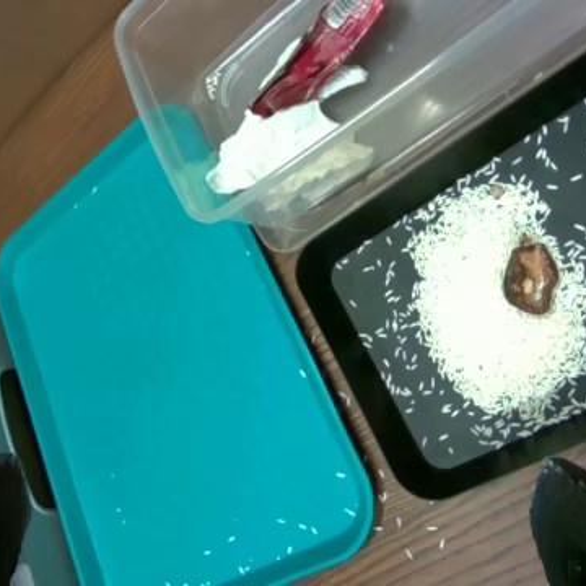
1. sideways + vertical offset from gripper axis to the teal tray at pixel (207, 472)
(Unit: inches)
2.3 inches left / 9.7 inches down
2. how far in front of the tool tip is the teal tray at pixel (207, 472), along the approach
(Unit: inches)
~10.3 inches
